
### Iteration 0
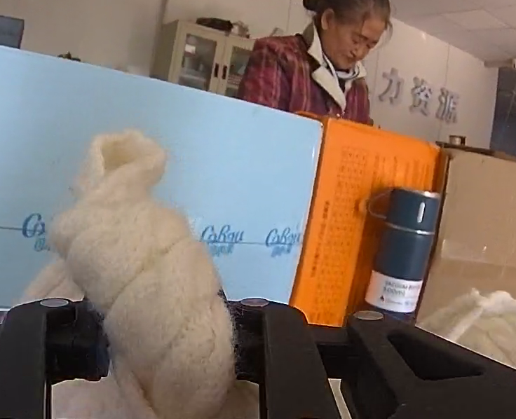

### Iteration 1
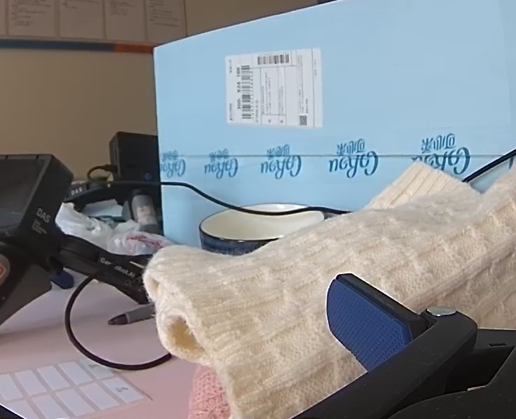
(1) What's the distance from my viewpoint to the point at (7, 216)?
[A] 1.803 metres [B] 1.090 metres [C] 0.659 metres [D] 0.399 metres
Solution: D
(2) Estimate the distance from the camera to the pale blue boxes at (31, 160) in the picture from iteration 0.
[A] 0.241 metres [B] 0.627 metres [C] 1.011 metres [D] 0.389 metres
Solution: D
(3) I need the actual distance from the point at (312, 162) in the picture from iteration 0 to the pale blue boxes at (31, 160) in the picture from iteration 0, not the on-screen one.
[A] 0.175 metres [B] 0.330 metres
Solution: B
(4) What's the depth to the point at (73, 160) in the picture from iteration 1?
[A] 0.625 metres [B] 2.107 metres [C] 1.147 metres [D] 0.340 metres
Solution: B
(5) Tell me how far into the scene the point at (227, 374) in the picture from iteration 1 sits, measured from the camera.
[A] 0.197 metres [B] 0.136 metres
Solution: A
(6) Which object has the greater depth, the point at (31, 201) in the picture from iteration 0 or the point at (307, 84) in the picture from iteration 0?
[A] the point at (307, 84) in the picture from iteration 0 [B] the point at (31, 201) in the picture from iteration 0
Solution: A
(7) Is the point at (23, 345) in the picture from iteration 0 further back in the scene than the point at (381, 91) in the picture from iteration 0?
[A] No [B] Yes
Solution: A
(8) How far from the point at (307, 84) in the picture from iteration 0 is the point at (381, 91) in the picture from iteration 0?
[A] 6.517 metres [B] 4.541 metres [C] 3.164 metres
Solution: B
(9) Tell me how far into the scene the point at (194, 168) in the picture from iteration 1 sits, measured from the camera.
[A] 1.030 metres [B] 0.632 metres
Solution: B
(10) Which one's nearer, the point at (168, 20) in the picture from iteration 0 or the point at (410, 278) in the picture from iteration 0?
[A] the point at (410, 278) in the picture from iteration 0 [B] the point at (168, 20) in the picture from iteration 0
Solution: A
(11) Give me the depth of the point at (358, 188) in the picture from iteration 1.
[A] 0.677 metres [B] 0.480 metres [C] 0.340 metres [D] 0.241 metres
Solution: B
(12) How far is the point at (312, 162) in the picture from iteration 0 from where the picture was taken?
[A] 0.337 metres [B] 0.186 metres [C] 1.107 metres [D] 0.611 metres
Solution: D
